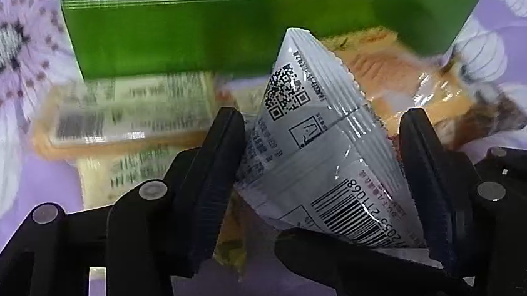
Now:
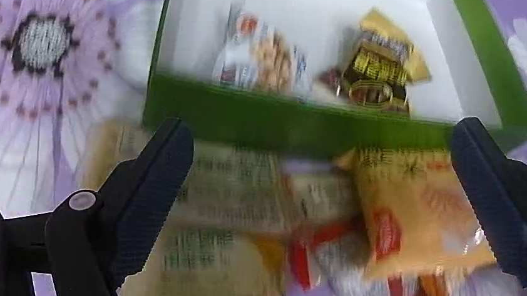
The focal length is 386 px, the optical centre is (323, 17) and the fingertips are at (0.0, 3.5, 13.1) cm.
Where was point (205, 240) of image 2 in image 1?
[145, 157]
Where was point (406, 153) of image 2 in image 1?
[336, 37]
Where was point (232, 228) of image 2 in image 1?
[164, 137]
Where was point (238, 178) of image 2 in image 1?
[171, 96]
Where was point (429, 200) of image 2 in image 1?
[360, 65]
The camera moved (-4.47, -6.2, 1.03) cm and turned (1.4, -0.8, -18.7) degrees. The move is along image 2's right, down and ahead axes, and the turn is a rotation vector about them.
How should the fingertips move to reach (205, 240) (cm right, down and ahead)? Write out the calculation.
Same point in image 1: (145, 157)
Lens distortion: too large to triangulate
Estimated depth ≈ 14.7 cm
Right of the camera ≈ -5.3 cm
Down from the camera ≈ 10.1 cm
From the fingertips = (right, down, depth) - fingertips = (-5.3, 10.1, 14.7) - (0.0, 3.5, 13.1) = (-5.3, 6.6, 1.6) cm
Would closing now pinch that exact spot? no
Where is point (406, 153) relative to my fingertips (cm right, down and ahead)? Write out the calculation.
Same point in image 1: (336, 37)
Lens distortion: too large to triangulate
Estimated depth ≈ 21.7 cm
Right of the camera ≈ 5.0 cm
Down from the camera ≈ 8.2 cm
From the fingertips = (right, down, depth) - fingertips = (5.0, 8.2, 21.7) - (0.0, 3.5, 13.1) = (5.0, 4.7, 8.6) cm
Would closing now pinch that exact spot? no
